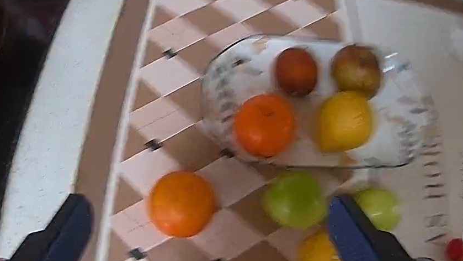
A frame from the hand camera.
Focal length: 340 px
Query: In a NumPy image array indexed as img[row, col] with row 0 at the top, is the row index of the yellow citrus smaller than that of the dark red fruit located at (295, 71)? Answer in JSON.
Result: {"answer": "no"}
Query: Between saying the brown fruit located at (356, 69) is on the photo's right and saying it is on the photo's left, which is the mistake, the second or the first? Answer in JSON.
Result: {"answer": "the second"}
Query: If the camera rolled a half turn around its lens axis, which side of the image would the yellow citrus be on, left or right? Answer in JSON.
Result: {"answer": "left"}
